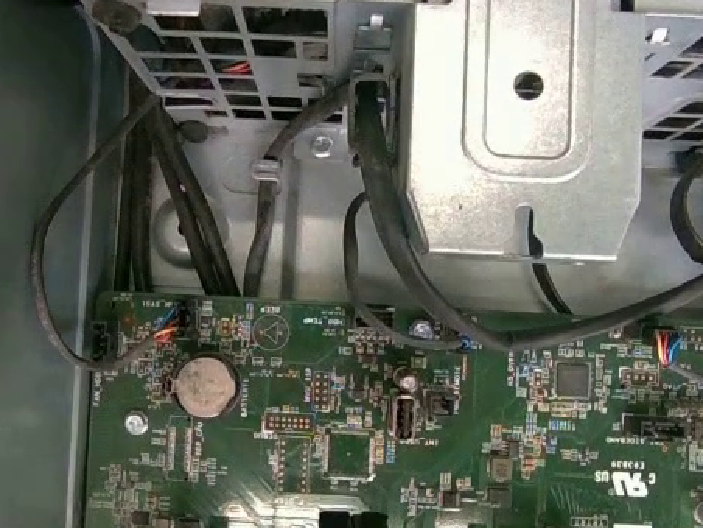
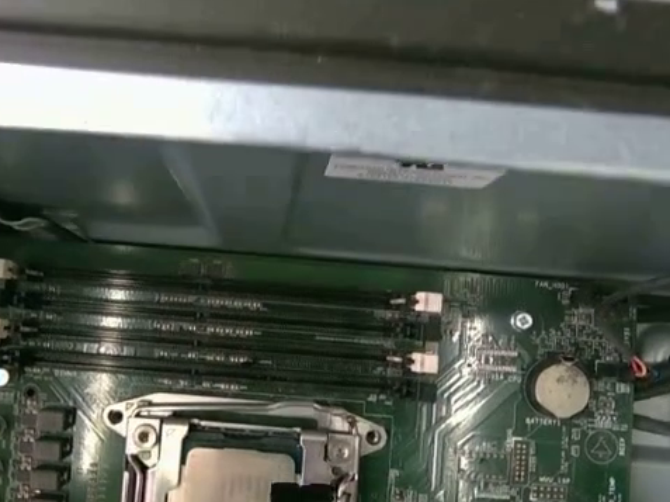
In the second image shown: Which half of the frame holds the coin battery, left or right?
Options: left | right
right
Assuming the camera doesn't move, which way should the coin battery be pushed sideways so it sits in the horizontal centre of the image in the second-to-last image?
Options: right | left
right
